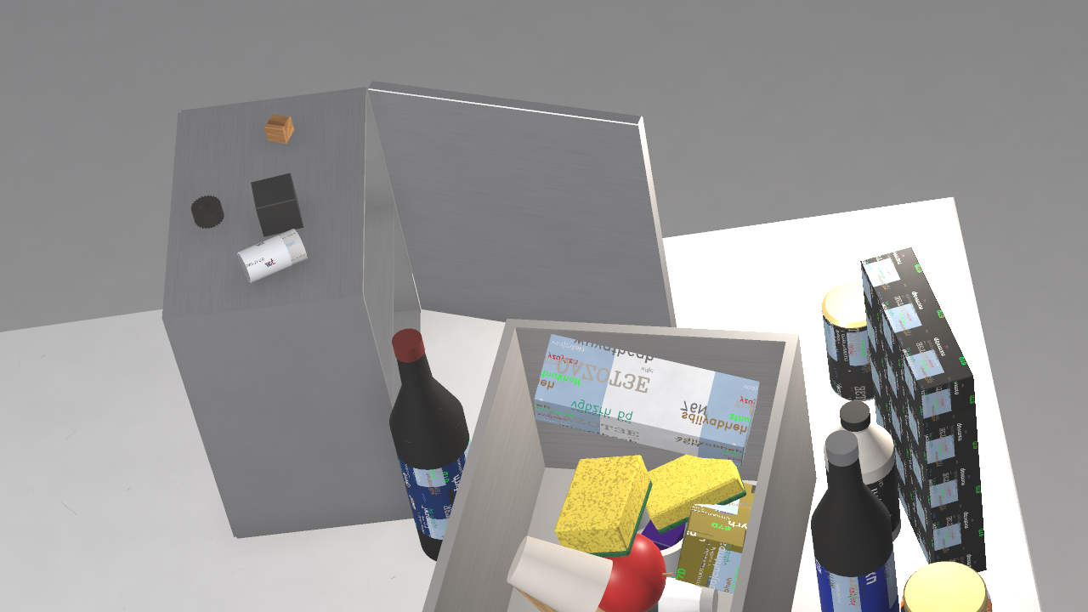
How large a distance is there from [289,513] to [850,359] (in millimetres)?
610

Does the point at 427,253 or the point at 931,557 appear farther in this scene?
the point at 427,253

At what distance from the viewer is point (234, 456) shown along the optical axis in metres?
3.282

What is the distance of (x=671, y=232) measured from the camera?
15.978 ft

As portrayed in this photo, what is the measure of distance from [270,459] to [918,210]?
802 mm

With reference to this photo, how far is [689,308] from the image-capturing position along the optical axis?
3516mm

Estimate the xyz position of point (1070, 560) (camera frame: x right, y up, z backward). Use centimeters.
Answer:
(71.4, -34.5, -432.2)

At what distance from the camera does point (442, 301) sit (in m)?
3.548

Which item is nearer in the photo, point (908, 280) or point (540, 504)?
point (908, 280)

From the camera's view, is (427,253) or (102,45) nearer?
(427,253)

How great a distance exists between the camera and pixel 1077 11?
508.8cm

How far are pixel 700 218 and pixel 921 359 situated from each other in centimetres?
187.2

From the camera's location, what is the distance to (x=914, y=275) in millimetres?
3100

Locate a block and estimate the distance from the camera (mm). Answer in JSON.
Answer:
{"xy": [276, 205], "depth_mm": 3172}

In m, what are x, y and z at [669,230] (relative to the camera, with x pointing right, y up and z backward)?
(0.192, 0.115, -4.873)

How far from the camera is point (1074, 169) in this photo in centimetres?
484.1

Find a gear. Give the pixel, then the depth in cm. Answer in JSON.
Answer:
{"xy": [207, 212], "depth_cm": 321.1}

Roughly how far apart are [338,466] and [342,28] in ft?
6.949

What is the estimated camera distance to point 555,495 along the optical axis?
335.1cm
